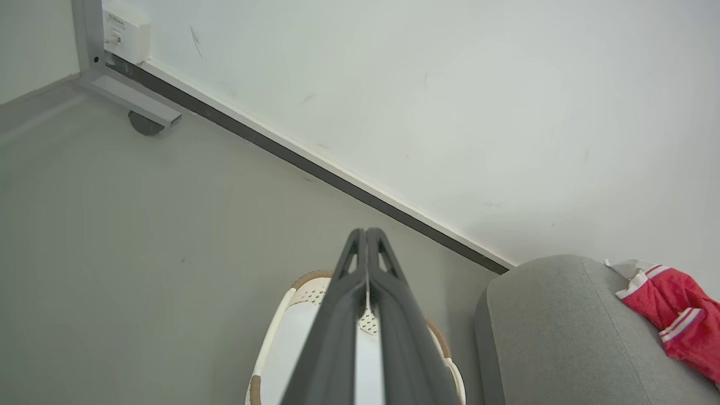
Q: From the camera's point of view, is pixel <261, 361> more than 20 in away? Yes or no?
A: No.
Q: From the camera's point of view, is pixel <387, 215> more than 20 in away? Yes or no?
A: Yes.
Q: From the camera's point of view, is pixel <124, 332> more than 6.4 in away? Yes or no?
A: Yes.
Q: From the camera's point of view, is pixel <416, 219> more than 83 in away? Yes or no?
A: No.
Q: From the camera's point of view, is pixel <613, 72> more than 10 in away? Yes or no?
A: Yes.
